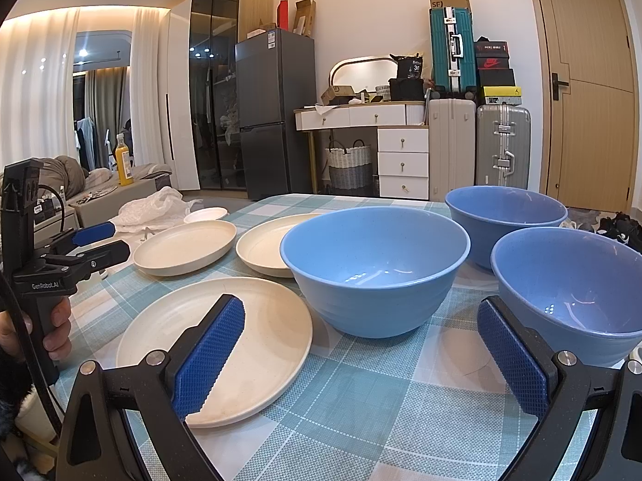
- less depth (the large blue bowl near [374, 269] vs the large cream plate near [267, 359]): large cream plate
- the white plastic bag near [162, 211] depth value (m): 0.855
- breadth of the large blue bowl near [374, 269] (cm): 12.9
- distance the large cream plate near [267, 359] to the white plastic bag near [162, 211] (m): 0.918
